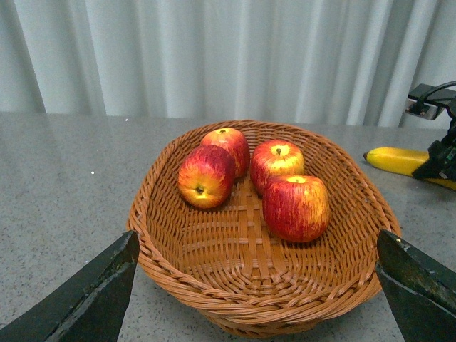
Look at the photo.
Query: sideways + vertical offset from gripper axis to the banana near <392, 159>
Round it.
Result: 26 centimetres right; 14 centimetres down
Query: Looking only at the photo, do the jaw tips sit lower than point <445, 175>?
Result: yes
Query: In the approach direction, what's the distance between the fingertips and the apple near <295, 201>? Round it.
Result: 14 centimetres
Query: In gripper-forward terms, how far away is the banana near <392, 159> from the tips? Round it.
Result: 33 centimetres
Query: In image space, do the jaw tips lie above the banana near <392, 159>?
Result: no
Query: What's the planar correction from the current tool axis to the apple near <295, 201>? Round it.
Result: 5 centimetres right; 8 centimetres down
